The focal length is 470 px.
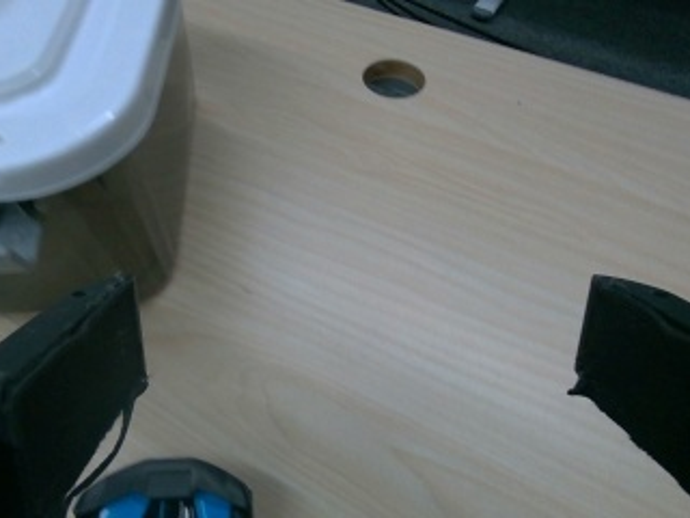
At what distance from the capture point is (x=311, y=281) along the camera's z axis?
0.269 meters

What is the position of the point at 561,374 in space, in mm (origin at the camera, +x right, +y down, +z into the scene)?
(113, 60, 250)

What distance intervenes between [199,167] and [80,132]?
0.161 metres

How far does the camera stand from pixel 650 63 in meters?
1.465

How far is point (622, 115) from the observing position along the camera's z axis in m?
0.363

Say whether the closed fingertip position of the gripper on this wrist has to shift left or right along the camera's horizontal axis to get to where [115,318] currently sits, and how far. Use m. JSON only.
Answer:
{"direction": "left", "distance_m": 0.040}

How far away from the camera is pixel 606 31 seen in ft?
5.088

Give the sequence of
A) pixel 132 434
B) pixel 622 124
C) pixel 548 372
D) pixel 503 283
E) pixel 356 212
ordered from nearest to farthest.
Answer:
pixel 132 434 < pixel 548 372 < pixel 503 283 < pixel 356 212 < pixel 622 124

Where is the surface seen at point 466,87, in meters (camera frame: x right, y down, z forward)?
(0.095, -0.134, 0.371)

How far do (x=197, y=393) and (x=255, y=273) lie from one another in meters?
0.075

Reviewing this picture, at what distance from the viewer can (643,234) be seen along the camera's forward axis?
30.2 centimetres

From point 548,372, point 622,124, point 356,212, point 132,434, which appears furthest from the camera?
point 622,124

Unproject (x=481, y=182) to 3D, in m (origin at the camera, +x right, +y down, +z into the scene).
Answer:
(0.091, -0.051, 0.318)

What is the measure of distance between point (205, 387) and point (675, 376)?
205 mm

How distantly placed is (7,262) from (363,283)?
0.565 ft

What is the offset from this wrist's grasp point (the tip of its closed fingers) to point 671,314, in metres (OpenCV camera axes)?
(0.048, 0.000, -0.039)

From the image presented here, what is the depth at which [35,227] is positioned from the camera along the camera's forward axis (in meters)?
0.165

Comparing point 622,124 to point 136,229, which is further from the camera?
point 622,124

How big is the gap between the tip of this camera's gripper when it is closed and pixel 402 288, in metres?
0.161

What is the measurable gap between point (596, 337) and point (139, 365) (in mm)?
83

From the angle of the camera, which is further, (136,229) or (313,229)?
(313,229)

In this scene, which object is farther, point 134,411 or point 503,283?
point 503,283

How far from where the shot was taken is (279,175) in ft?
1.016

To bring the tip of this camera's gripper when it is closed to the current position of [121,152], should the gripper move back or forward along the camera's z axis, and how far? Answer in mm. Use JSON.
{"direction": "forward", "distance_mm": 49}

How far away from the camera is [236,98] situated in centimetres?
34.7

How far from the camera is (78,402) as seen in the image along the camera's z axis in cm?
6.5

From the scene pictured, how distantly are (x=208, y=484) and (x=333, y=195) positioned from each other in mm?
186
